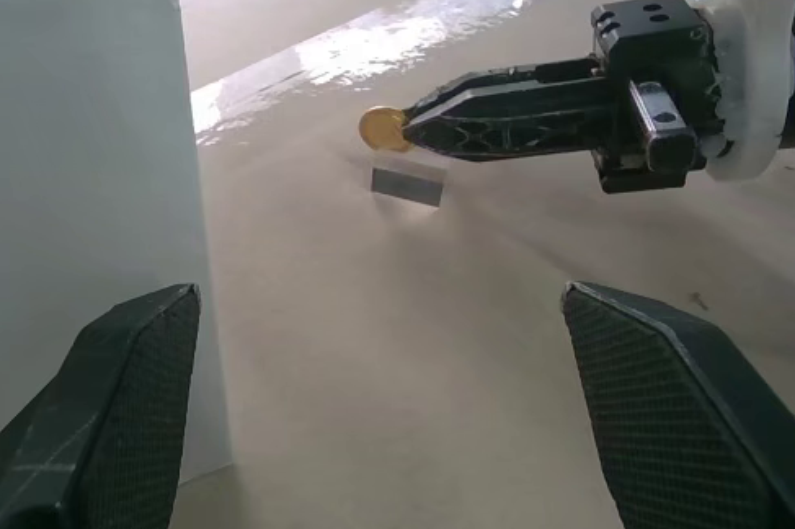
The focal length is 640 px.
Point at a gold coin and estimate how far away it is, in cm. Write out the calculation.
Pixel: (381, 126)
Opposite edges: (384, 106), (384, 151)
Size in pixels = 151 - 106 = 45 px
True size ~ 1.7 cm
Depth = focal length * true size / size in pixels = 640 * 1.7 / 45 = 24.2 cm
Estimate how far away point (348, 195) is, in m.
0.239
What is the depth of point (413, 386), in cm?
18.5
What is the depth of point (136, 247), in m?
0.099
